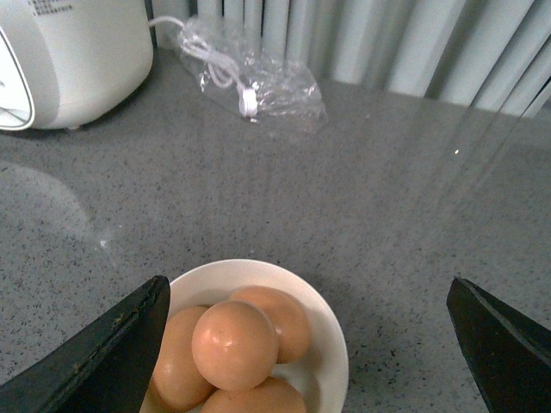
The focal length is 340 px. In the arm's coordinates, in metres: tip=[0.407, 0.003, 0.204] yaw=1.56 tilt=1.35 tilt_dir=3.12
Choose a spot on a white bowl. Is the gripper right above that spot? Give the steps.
White bowl: pixel (318, 374)
Spot straight below the gripper: (275, 409)
Offset right in the picture ≈ 0.027 m
Offset up in the picture ≈ 0.024 m
Picture right, in the arm's axes = (cos(yaw), sin(yaw)) = (cos(1.56), sin(1.56)) = (0.011, 1.000)
Picture up, in the arm's axes = (-sin(yaw), cos(yaw)) = (-1.000, 0.011)
Move = offset right · picture right + offset up · picture up = 0.027 · (0.011, 1.000) + 0.024 · (-1.000, 0.011) = (-0.024, 0.027) m
Goal = tip + move = (0.407, 0.003) + (-0.024, 0.027) = (0.383, 0.030) m
Distance to move = √((-0.024)² + 0.027²) = 0.036 m
Lined up (within 0.02 m)? 0.036 ≥ 0.02, so no
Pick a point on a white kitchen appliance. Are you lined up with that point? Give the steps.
White kitchen appliance: pixel (75, 56)
Spot straight below the gripper: (275, 409)
Offset right in the picture ≈ -0.190 m
Offset up in the picture ≈ 0.261 m
Picture right, in the arm's axes = (cos(yaw), sin(yaw)) = (cos(1.56), sin(1.56)) = (0.011, 1.000)
Picture up, in the arm's axes = (-sin(yaw), cos(yaw)) = (-1.000, 0.011)
Move = offset right · picture right + offset up · picture up = -0.190 · (0.011, 1.000) + 0.261 · (-1.000, 0.011) = (-0.263, -0.187) m
Goal = tip + move = (0.407, 0.003) + (-0.263, -0.187) = (0.144, -0.184) m
Distance to move = √((-0.263)² + (-0.187)²) = 0.323 m
Lined up (within 0.02 m)? 0.323 ≥ 0.02, so no
